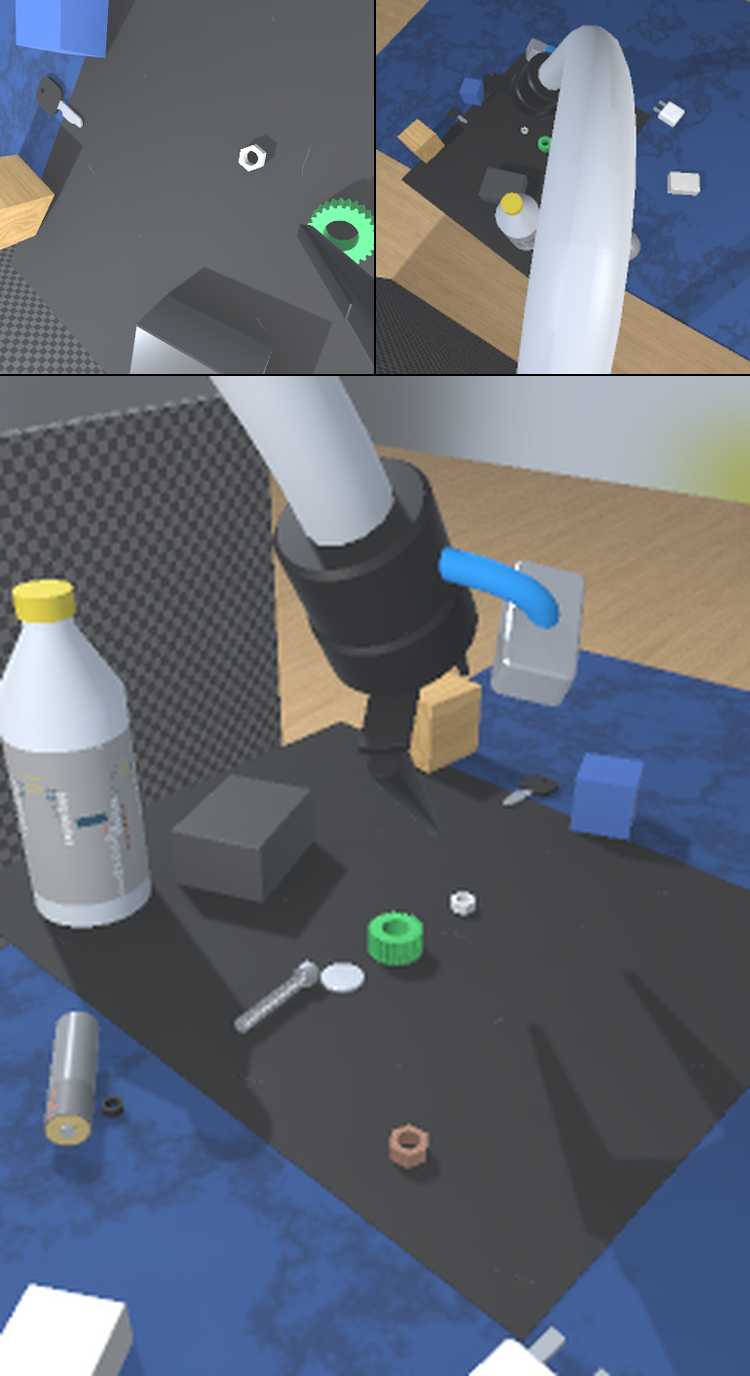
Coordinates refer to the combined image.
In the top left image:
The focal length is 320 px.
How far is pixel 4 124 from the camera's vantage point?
285 mm

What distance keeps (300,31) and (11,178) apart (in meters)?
0.23

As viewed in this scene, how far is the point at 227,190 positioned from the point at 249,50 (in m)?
0.08

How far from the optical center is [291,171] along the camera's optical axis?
0.589 ft

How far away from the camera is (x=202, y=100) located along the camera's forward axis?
0.19 metres

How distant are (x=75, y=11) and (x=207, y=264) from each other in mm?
177

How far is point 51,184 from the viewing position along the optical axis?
10.67 inches

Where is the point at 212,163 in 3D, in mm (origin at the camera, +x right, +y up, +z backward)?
(16, 15, -200)

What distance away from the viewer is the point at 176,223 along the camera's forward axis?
0.726 feet

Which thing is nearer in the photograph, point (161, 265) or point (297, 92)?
point (297, 92)

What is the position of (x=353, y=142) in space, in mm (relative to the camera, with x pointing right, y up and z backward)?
(82, 22, -163)

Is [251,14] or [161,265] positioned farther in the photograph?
[161,265]

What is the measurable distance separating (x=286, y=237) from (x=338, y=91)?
0.08 metres

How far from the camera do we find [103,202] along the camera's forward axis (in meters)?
0.25

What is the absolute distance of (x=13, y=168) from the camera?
0.27m

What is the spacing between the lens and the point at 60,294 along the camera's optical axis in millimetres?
297
